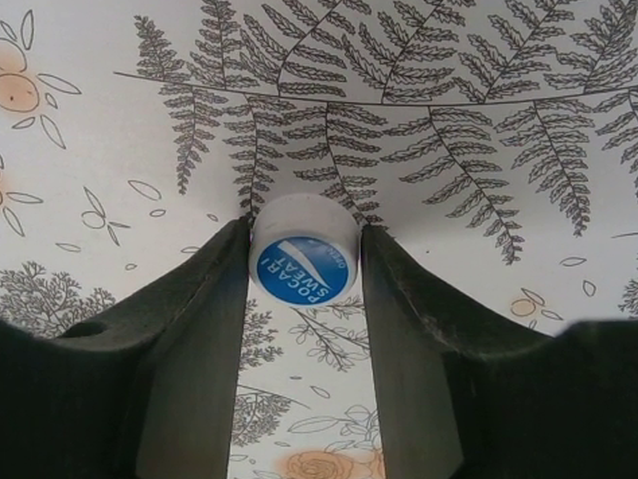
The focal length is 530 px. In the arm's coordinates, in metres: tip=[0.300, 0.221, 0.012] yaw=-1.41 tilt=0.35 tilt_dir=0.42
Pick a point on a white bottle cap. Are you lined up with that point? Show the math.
White bottle cap: at (303, 256)
Spot straight below the gripper: (304, 234)
Gap right in the image ≈ 0.001 m
Gap up in the image ≈ 0.003 m
Image right, in the arm's axes = (cos(yaw), sin(yaw)) = (cos(-1.41), sin(-1.41)) = (0.160, -0.987)
Image up, in the arm's axes = (-sin(yaw), cos(yaw)) = (0.987, 0.160)
Move = gap right * image right + gap up * image up = 0.001 * (0.160, -0.987) + 0.003 * (0.987, 0.160) = (0.003, -0.001) m
New position = tip + move = (0.300, 0.221) + (0.003, -0.001) = (0.303, 0.220) m
Length of the move = sqrt(0.003^2 + (-0.001)^2) = 0.003 m
Lined up (within 0.02 m)? 0.003 < 0.02, so yes
